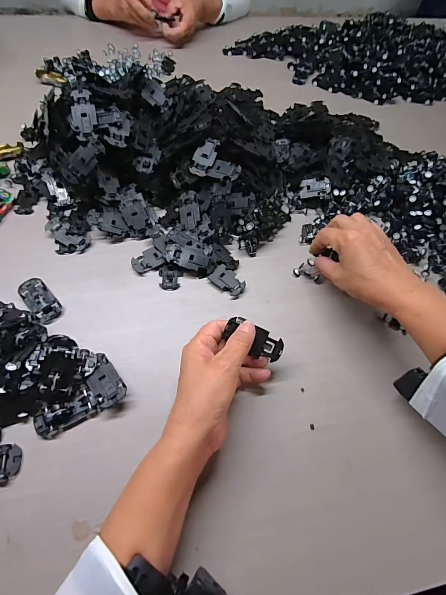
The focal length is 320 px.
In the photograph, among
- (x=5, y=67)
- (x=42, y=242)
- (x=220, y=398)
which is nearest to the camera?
(x=220, y=398)

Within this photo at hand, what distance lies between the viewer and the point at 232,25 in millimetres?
847

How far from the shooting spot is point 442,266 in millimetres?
451

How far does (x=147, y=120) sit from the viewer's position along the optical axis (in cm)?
46.0

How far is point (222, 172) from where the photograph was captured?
44.0 cm

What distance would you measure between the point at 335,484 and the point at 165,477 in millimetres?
176

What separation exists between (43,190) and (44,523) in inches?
16.32

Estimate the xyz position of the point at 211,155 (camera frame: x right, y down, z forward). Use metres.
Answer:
(-0.017, -0.204, 0.449)

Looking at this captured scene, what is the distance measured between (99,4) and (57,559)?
106.5 centimetres

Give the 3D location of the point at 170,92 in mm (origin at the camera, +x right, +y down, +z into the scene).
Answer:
(-85, -329, 498)

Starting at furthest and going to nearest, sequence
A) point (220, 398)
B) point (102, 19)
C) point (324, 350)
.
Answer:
point (102, 19) → point (324, 350) → point (220, 398)

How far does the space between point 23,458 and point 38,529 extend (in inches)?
2.43

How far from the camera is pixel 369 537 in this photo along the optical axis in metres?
0.299

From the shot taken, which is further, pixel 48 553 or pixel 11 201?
pixel 11 201

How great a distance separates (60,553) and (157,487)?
0.389 ft

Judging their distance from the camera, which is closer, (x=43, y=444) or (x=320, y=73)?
(x=43, y=444)

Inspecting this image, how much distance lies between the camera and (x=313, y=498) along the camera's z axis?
31.6 cm

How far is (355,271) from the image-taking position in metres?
0.338

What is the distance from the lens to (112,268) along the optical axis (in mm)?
424

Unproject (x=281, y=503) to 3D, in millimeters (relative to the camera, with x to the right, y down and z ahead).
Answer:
(55, 196, 313)

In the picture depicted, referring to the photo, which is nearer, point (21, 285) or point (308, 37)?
point (21, 285)

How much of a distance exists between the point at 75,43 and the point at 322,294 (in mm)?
822

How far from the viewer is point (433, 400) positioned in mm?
297
